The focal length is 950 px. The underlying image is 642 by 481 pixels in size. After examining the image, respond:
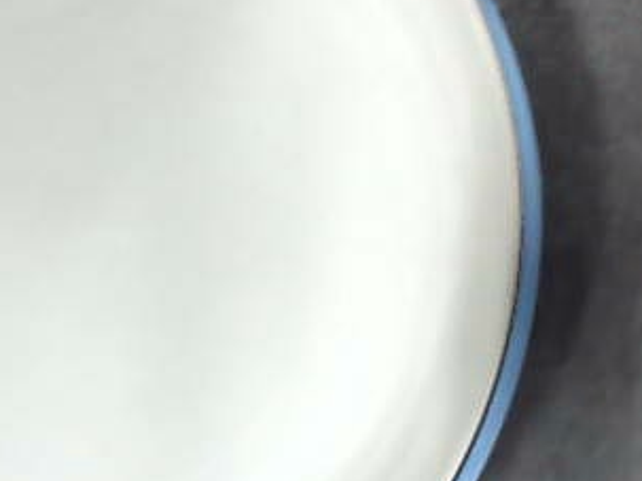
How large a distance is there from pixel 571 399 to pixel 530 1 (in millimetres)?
89

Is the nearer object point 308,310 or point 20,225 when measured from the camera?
point 308,310

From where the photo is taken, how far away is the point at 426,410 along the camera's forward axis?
192 millimetres

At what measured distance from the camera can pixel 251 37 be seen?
23.0 centimetres

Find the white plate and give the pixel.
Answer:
[96, 251]

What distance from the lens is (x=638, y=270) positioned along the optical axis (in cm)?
19.3

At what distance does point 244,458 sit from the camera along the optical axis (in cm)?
21.3

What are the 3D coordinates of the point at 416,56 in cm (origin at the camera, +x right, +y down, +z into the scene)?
(2.0, -3.9, 20.6)

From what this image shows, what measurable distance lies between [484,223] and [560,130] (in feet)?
0.104

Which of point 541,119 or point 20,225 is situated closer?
point 541,119

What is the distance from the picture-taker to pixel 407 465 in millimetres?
189

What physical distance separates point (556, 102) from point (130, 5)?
0.108 m

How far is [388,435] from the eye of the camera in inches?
7.75

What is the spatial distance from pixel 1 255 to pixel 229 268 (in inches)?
2.48

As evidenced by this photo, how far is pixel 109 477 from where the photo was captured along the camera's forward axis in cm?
22.4

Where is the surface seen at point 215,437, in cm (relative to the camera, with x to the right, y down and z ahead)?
(-2.4, 4.5, 21.6)

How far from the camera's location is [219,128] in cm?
23.0

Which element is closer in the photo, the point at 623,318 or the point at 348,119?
the point at 623,318
